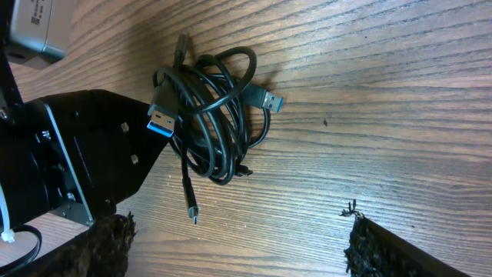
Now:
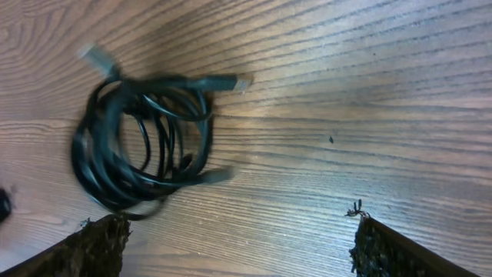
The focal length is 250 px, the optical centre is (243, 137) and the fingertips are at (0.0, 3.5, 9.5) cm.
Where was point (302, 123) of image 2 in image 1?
[297, 107]
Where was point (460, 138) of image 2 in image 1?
[447, 117]
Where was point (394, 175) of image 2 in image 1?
[386, 155]
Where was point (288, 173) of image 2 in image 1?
[284, 157]
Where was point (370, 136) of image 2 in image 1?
[362, 118]
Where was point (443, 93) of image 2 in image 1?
[431, 74]
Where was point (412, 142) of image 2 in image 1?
[402, 123]
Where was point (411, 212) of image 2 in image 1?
[402, 190]
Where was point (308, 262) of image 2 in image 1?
[305, 243]
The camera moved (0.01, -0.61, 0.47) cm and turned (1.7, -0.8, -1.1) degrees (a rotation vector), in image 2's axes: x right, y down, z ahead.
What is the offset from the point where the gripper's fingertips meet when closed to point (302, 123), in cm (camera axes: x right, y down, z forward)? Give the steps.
In image 1: (297, 107)
Lens distortion: small
With the camera's turn undone = (297, 107) rotated by (-1.7, 0.8, 1.1) degrees = (301, 115)
Disparity in y = 115 − 123 = -8 px, too small to triangulate
Estimated depth ≈ 19.2 cm
Right of the camera = (x − centre x) × depth / focal length = (302 − 243) × 19.2 / 250 = 4.5 cm
Down from the camera = (y − centre y) × depth / focal length = (123 − 137) × 19.2 / 250 = -1.1 cm
From the fingertips = (right, down, depth) − fingertips = (4.5, -1.1, 19.2) − (0.0, 3.5, 9.5) = (4.5, -4.6, 9.7) cm
Between the fingers? no
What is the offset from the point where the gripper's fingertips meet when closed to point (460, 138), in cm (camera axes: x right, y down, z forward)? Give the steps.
In image 1: (447, 117)
Lens distortion: small
With the camera's turn undone = (447, 117) rotated by (-1.7, 0.8, 1.1) degrees = (453, 128)
Disparity in y = 128 − 138 = -10 px
Pixels from centre = 128 − 137 = -9 px
Depth = (focal length × move down − pixels from centre × move ahead) / disparity = (250 × (-0.61) − (-9) × 0.47) / (-10) = (-152.5 − (-4.23)) / (-10) = -148.27 / (-10) = 14.8 cm
Right of the camera ≈ 13.0 cm
Down from the camera ≈ 0.1 cm
From the fingertips = (right, down, depth) − fingertips = (13.0, 0.1, 14.8) − (0.0, 3.5, 9.5) = (13.0, -3.4, 5.3) cm
Between the fingers? no
